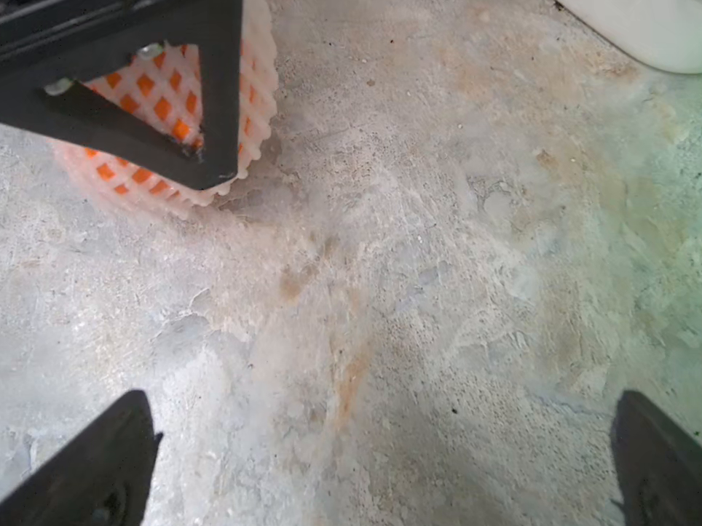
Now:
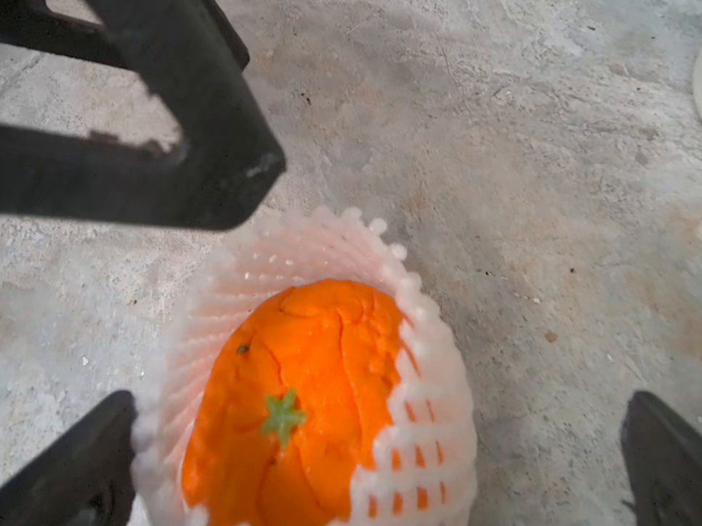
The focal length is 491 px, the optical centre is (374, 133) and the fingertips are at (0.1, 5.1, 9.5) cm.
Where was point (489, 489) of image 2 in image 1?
[318, 171]
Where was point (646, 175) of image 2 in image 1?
out of view
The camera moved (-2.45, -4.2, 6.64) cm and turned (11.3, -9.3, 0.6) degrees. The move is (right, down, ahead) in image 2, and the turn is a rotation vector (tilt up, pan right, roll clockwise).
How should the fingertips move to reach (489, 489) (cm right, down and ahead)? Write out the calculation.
Same point in image 1: (318, 171)
Lens distortion: small, but non-square pixels can throw off triangulation
Estimated depth ≈ 15.0 cm
Right of the camera ≈ 3.5 cm
Down from the camera ≈ 10.2 cm
Offset = (right, down, depth) - fingertips = (3.5, 10.2, 15.0) - (0.1, 5.1, 9.5) = (3.4, 5.1, 5.5) cm
Would closing now pinch that exact spot? no
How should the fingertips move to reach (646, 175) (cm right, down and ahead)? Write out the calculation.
Same point in image 1: out of view, so can't triangulate
Estimated depth ≈ 20.0 cm
Right of the camera = (x - centre x) · depth / focal length = (646 - 374) · 20.0 / 491 = 11.1 cm
Down from the camera = (y - centre y) · depth / focal length = (175 - 133) · 20.0 / 491 = 1.7 cm
Offset = (right, down, depth) - fingertips = (11.1, 1.7, 20.0) - (0.1, 5.1, 9.5) = (11.0, -3.4, 10.5) cm
Would closing now pinch that exact spot? no
